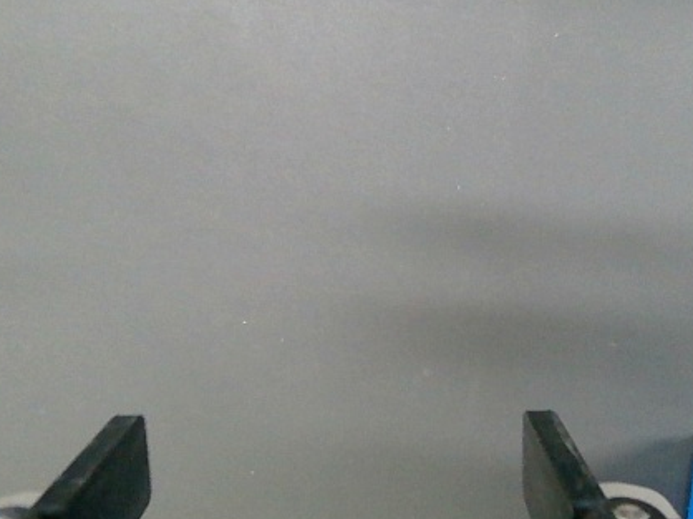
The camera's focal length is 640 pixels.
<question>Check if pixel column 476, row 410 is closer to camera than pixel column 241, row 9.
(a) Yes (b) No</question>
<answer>b</answer>
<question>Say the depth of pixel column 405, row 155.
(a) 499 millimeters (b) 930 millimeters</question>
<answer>a</answer>
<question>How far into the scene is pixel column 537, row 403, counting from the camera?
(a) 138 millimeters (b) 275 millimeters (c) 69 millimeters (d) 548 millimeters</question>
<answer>d</answer>
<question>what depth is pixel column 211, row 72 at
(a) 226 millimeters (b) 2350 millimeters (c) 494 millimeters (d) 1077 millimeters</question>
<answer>c</answer>
